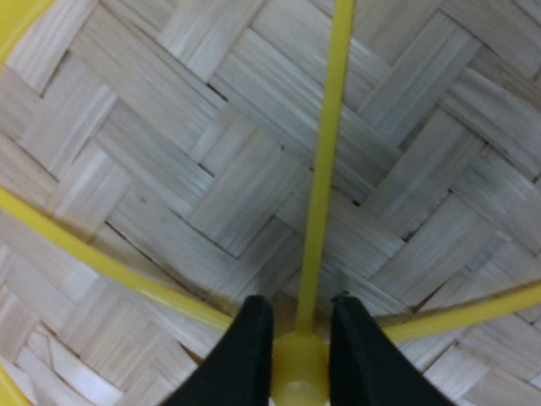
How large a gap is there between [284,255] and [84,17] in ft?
0.25

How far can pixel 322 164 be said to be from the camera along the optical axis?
12.5 cm

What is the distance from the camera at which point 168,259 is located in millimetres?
135

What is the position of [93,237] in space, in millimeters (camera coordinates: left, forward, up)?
(47, 138, -9)

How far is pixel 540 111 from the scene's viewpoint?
118 millimetres

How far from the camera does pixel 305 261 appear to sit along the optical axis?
0.13 meters

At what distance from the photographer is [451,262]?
0.422 ft

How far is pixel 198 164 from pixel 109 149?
2.3 centimetres

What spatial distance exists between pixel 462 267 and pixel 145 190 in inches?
3.28

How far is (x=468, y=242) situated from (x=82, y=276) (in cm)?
10.3

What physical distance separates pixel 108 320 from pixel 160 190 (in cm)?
4.1

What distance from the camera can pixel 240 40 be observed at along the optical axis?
121 mm

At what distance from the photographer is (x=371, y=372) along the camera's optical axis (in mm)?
82

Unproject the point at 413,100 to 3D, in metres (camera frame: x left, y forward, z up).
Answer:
(-0.034, 0.120, 0.024)

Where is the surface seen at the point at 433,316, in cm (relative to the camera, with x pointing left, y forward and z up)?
(-4.2, 13.1, -3.0)

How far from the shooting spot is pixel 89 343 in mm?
144

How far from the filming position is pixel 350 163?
124 mm

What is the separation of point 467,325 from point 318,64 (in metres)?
0.08
